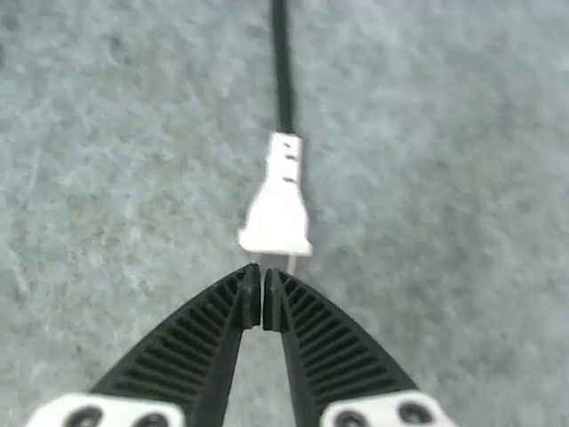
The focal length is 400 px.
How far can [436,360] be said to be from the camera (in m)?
0.179

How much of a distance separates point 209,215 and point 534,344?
0.533ft

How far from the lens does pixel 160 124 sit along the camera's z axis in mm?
140

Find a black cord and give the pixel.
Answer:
(282, 61)

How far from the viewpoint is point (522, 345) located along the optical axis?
18.8 cm

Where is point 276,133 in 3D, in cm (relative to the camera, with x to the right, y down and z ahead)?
(-0.6, -3.0, 14.8)

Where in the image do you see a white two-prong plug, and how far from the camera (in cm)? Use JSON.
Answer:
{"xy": [276, 214], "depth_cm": 14.6}

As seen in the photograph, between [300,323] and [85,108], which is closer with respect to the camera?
[300,323]

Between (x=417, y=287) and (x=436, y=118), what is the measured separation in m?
0.071

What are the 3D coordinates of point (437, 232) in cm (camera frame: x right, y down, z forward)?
(6.1, 0.8, 16.9)

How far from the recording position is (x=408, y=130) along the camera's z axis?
0.159 meters

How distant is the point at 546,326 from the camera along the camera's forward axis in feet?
0.622

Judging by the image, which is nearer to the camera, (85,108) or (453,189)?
(85,108)

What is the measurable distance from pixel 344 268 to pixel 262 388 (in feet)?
0.194

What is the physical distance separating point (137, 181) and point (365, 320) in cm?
10.6

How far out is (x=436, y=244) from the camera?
0.170m

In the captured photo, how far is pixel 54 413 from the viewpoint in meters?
0.069

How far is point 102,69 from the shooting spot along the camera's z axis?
0.134 m
